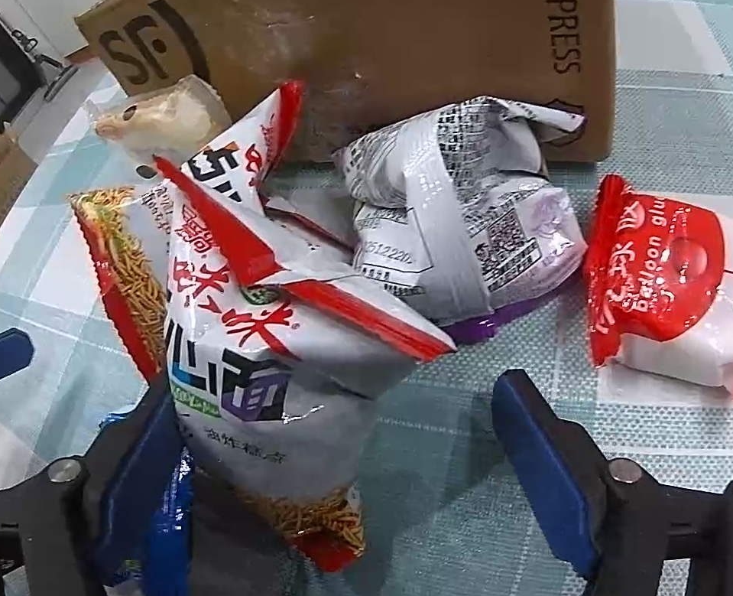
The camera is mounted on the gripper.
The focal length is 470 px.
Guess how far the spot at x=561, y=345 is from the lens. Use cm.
Roughly 13.0cm.
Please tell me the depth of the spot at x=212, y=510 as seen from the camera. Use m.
0.139m or so.
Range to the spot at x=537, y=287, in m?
It's about 0.125m away.
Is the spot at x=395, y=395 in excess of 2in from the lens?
yes
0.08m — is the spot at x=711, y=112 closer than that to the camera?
no
